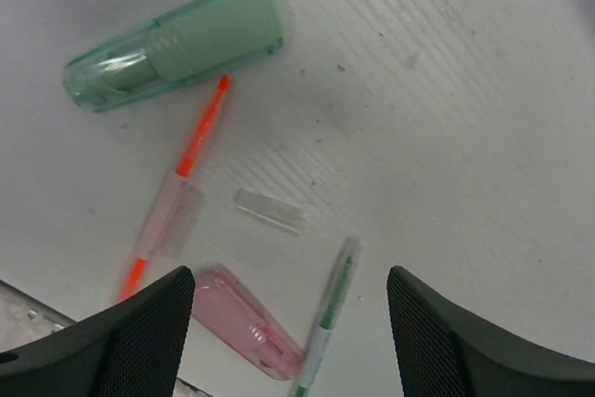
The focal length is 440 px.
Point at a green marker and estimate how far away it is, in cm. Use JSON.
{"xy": [172, 45], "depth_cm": 15.6}
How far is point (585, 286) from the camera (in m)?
0.25
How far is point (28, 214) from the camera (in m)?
0.20
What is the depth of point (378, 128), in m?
0.19
